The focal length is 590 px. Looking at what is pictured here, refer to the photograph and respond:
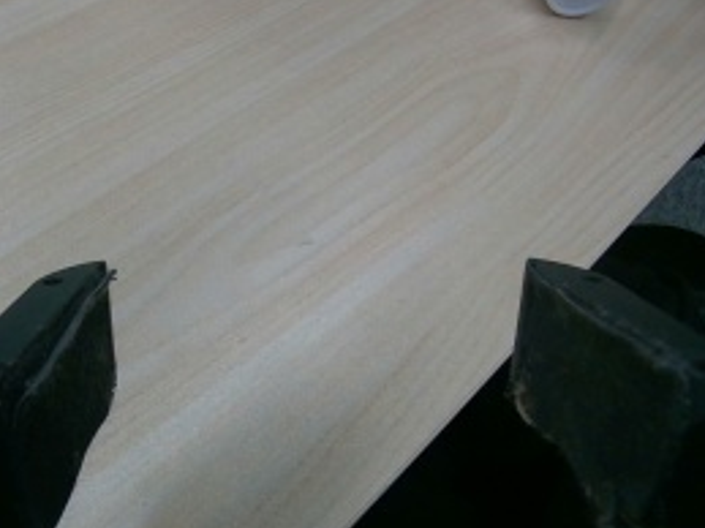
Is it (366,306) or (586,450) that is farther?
(366,306)

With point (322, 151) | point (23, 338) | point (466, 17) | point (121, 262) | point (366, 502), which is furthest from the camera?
point (466, 17)

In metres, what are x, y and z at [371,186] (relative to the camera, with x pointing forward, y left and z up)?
(0.181, -0.005, 0.024)

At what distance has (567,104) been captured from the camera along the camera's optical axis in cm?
21.6

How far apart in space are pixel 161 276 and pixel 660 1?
0.24m

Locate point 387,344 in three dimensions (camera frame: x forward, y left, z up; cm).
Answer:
(15.3, -0.8, -2.0)

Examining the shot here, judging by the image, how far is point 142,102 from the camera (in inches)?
7.33

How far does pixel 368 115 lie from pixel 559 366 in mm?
127

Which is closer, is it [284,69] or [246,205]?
[246,205]

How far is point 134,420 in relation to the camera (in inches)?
5.13

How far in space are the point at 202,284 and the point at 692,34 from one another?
8.73 inches

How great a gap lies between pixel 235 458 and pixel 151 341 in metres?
0.04

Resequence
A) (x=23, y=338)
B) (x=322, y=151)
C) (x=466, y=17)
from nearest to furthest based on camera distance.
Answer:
(x=23, y=338)
(x=322, y=151)
(x=466, y=17)

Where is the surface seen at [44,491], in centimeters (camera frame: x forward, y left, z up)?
(6.8, 3.7, -2.8)

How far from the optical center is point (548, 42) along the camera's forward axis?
0.773 ft

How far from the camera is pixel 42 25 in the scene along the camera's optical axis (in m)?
0.20

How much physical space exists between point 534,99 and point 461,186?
0.174 feet

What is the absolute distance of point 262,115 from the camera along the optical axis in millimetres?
191

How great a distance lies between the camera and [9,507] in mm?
62

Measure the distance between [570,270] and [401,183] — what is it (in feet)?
0.29

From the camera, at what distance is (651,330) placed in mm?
80

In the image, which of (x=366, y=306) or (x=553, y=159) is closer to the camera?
(x=366, y=306)

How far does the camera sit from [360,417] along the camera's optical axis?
0.462 feet
